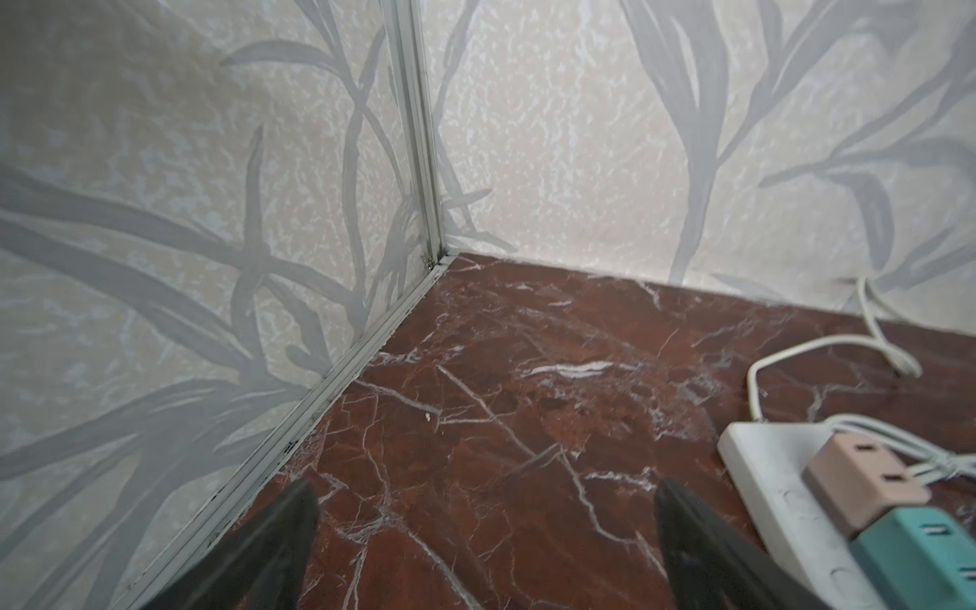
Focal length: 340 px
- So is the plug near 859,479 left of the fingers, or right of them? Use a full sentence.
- Compared with the jaws, the plug near 859,479 is off to the right.
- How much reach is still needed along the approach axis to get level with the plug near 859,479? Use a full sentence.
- The axial distance from the jaws to the plug near 859,479 is 0.071 metres.
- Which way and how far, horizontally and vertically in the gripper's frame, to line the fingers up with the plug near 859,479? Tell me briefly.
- The gripper should go 0.219 metres right and 0.087 metres down.
